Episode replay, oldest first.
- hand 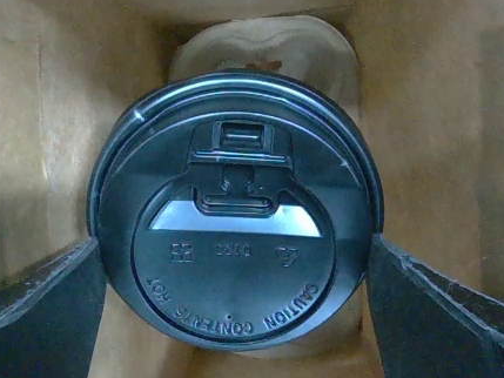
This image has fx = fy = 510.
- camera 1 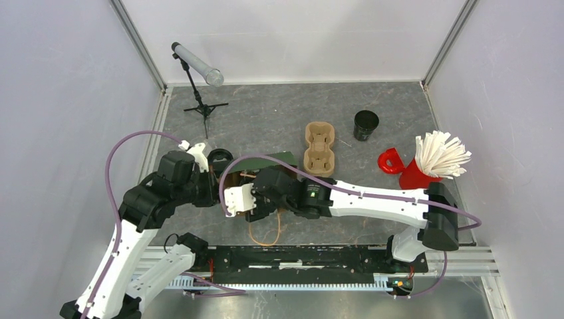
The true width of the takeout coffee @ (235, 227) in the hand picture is 3 inches.
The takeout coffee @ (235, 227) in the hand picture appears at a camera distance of 5 inches.
